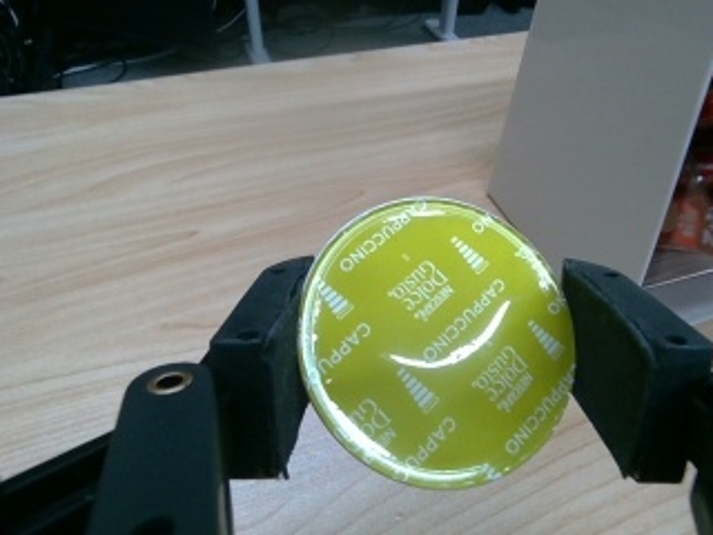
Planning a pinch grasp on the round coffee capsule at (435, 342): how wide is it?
About 1.8 inches.
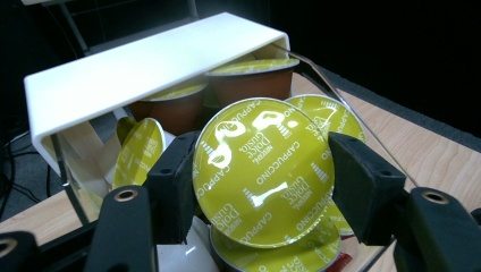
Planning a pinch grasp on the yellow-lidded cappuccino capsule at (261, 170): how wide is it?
About 1.8 inches.
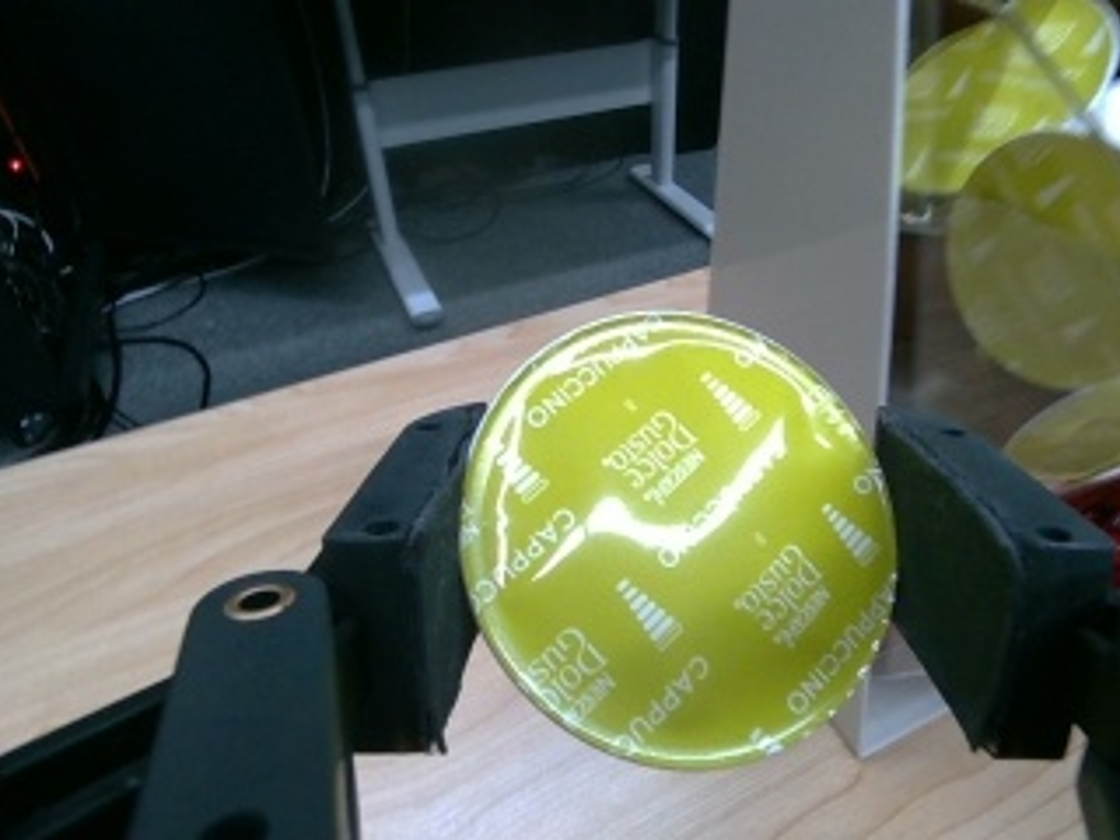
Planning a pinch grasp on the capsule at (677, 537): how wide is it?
About 1.8 inches.
